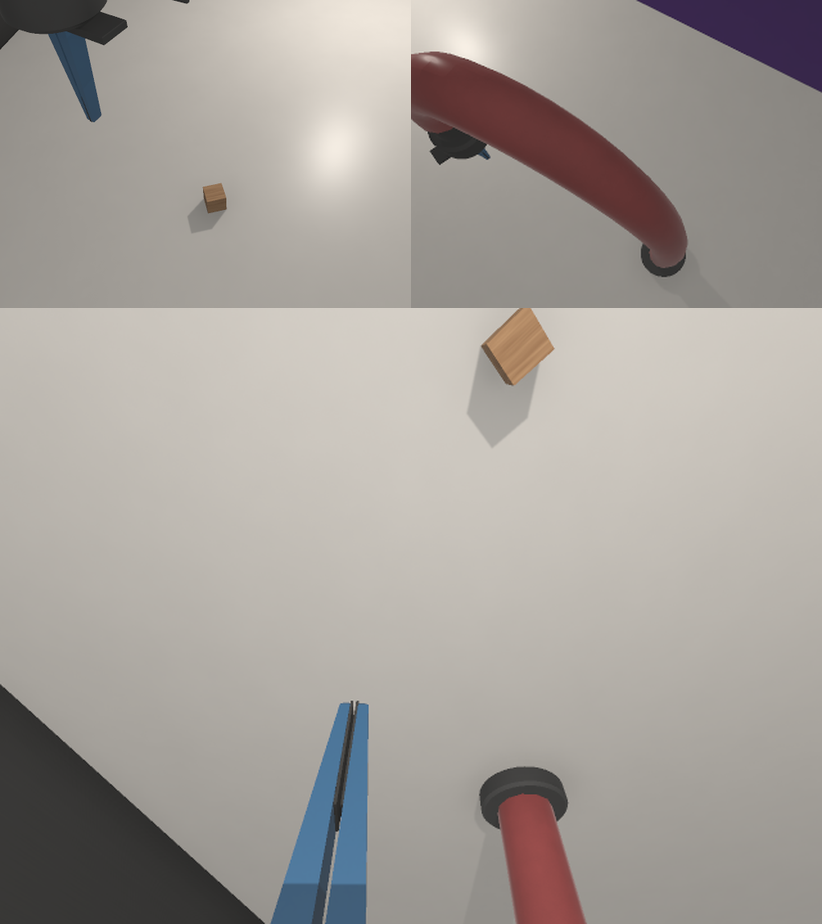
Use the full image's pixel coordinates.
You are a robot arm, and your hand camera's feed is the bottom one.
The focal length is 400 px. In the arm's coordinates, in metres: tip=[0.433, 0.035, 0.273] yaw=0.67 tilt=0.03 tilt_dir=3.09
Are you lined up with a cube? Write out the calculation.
Cube: at (518, 346)
Spot straight below the gripper: (395, 502)
Error right in the picture ≈ 0.060 m
Error up in the picture ≈ 0.092 m
Picture right, in the arm's axes = (cos(yaw), sin(yaw)) = (cos(0.67), sin(0.67)) = (0.784, 0.621)
Picture up, in the arm's axes = (-sin(yaw), cos(yaw)) = (-0.621, 0.784)
Move = error right * picture right + error up * picture up = 0.060 * (0.784, 0.621) + 0.092 * (-0.621, 0.784) = (-0.010, 0.109) m
New position = tip + move = (0.433, 0.035) + (-0.010, 0.109) = (0.423, 0.144) m
Distance to move = sqrt((-0.010)^2 + 0.109^2) = 0.109 m
Lined up (within 0.02 m)? 0.109 >= 0.02, so no
